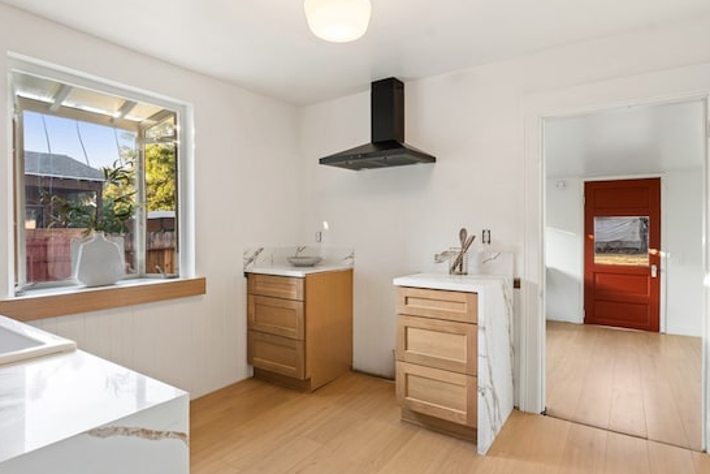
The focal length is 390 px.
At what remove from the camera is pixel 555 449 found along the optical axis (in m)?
2.09

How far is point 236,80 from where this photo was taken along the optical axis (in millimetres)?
3048

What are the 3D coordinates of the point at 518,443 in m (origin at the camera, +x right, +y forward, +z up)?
(0.93, 2.17, -1.17)

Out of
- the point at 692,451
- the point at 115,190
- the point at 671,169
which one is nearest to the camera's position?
the point at 692,451

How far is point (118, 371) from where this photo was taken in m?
0.92

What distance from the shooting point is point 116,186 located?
2664 millimetres

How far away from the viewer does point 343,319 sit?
3317 mm

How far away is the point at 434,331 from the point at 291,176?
6.79 feet

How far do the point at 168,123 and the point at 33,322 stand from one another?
151 cm

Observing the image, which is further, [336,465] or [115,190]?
[115,190]

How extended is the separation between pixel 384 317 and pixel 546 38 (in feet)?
7.42

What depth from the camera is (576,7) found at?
196 centimetres

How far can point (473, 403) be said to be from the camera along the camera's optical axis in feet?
6.95

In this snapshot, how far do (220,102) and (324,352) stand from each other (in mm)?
2092

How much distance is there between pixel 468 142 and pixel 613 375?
2382 millimetres

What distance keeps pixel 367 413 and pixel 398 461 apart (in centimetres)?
58

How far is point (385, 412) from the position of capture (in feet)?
8.58

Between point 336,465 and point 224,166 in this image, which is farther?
point 224,166

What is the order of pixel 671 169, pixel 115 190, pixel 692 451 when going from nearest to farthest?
1. pixel 692 451
2. pixel 115 190
3. pixel 671 169

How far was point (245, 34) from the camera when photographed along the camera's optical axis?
233cm

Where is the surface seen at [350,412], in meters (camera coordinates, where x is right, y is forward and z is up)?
(-0.02, 2.64, -1.18)

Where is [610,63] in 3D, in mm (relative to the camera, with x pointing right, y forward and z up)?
(1522, 2243, 1032)
